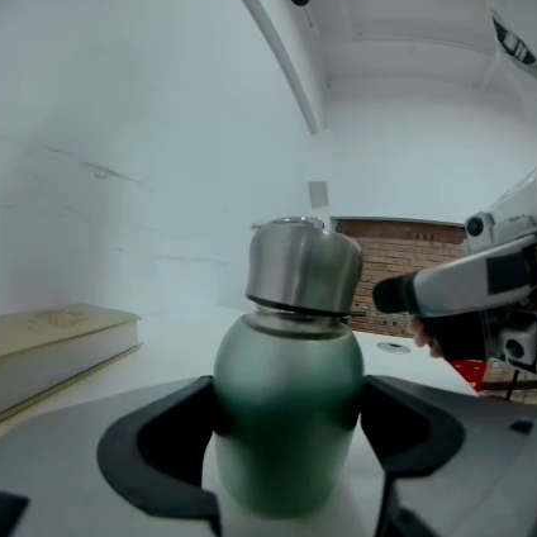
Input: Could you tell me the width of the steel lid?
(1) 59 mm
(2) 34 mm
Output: (1)
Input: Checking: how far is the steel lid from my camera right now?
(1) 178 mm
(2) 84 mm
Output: (2)
